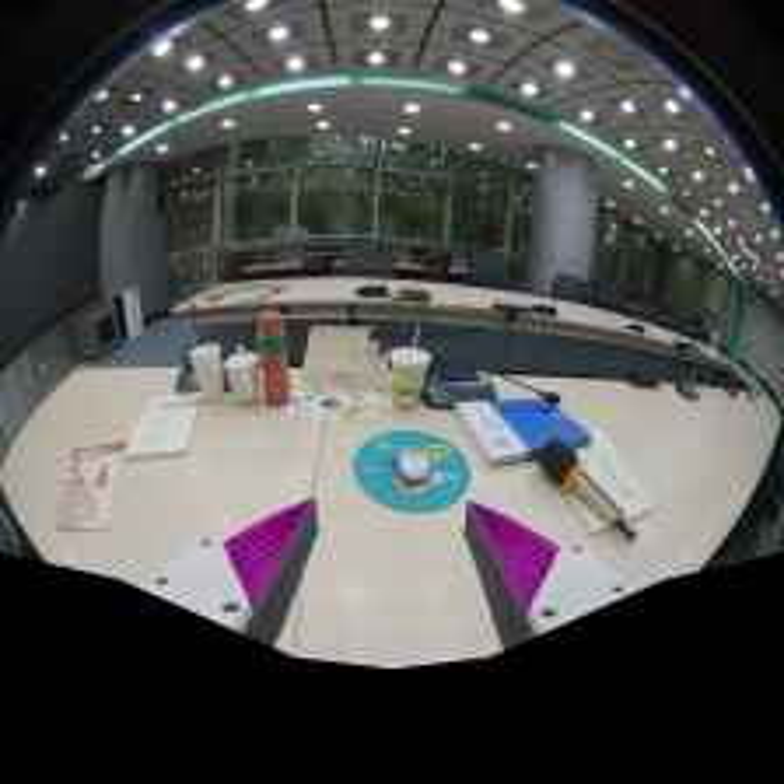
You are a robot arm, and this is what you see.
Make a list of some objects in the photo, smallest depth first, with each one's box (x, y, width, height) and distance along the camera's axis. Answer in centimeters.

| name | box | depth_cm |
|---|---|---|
| black microphone | [539, 438, 98, 101] | 49.4 |
| grey computer mouse | [396, 444, 34, 42] | 52.4 |
| teal round mouse pad | [354, 430, 115, 84] | 56.1 |
| white notebook | [567, 430, 87, 102] | 57.0 |
| white notebook | [126, 392, 77, 66] | 57.2 |
| red bottle | [256, 312, 34, 94] | 61.9 |
| white paper cup | [189, 343, 35, 63] | 62.3 |
| white ceramic mug | [224, 346, 35, 60] | 64.3 |
| white paper cup | [388, 346, 42, 64] | 65.6 |
| blue folder | [486, 399, 106, 59] | 67.2 |
| beige box | [304, 326, 84, 62] | 82.3 |

